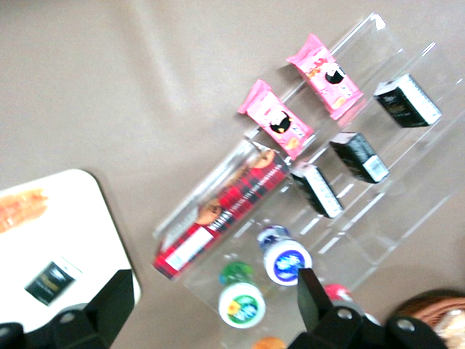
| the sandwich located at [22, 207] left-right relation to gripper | left |
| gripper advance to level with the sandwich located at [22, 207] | 11.4 inches |
